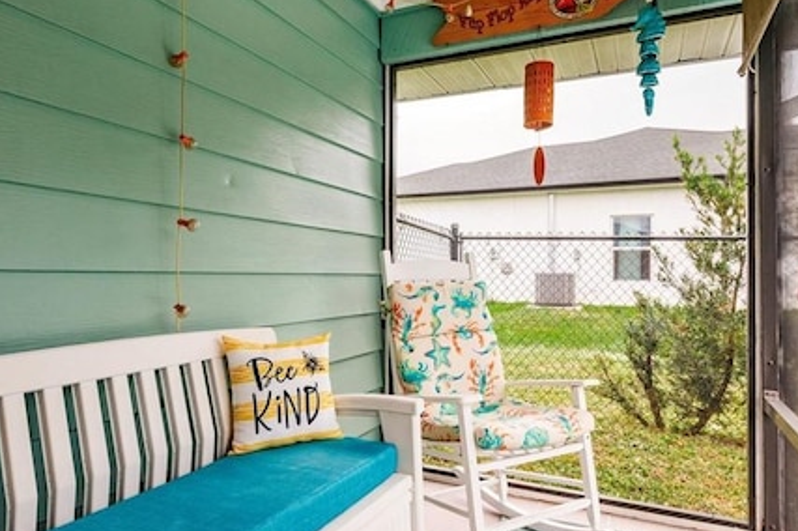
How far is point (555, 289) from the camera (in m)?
4.387
